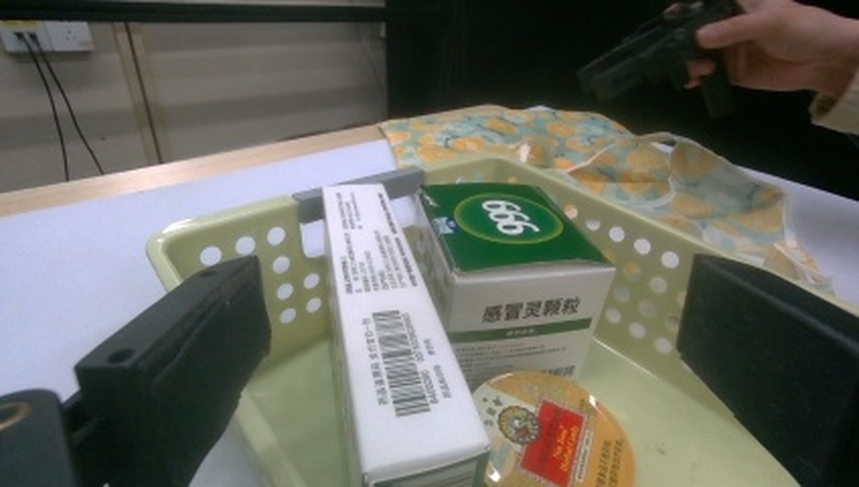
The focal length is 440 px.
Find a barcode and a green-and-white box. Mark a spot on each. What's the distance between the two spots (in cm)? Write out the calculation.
Barcode: at (410, 400), depth ≈ 10.5 cm
Green-and-white box: at (519, 276), depth ≈ 18.5 cm
Gap in the image plane ≈ 4.9 cm
Depth gap = 18.5 - 10.5 = 8.0 cm
Total distance = √(gap in the image plane² + depth gap²) = √(4.9² + 8.0²) = 9.4 cm
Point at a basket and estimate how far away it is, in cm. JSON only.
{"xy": [695, 449], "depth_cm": 20.8}
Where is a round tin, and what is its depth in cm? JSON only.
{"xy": [562, 447], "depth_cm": 17.7}
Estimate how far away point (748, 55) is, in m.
0.391
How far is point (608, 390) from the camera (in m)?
0.236
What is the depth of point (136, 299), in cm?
26.7
